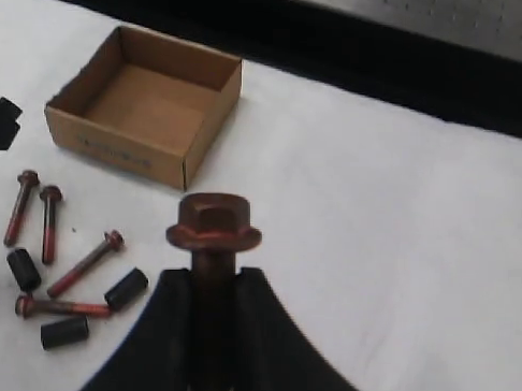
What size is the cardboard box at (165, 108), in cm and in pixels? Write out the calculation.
True size ≈ 16.2 cm
Edge pixels: (73, 77), (222, 128)
Size in pixels = sqrt((222 - 73)^2 + (128 - 77)^2) = 157 px
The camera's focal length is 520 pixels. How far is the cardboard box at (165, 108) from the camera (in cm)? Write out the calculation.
Distance from the camera = focal length * true size / size in pixels = 520 * 16.2 / 157 = 53.7 cm
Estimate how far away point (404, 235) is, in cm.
48.1
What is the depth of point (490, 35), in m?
0.584
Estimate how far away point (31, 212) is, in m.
0.490
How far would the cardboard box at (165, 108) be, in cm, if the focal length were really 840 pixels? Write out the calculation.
Distance from the camera = focal length * true size / size in pixels = 840 * 16.2 / 157 = 86.7 cm
